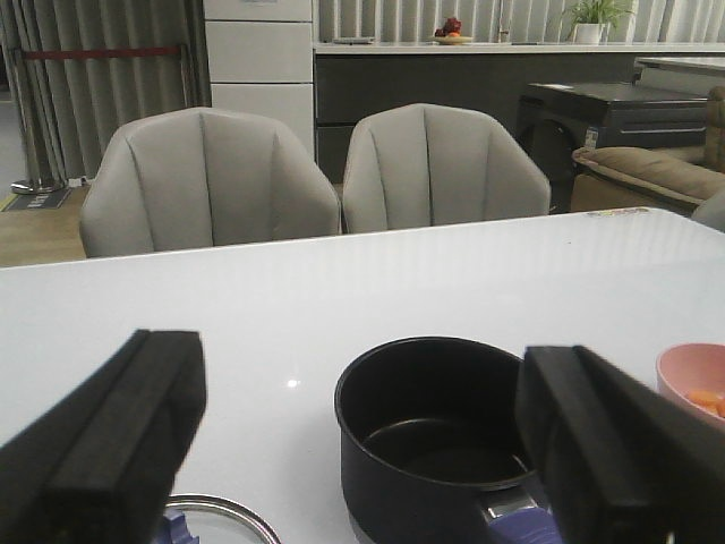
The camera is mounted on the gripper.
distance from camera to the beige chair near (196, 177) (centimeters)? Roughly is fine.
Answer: 115
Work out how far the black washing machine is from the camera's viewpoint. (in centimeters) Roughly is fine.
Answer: 223
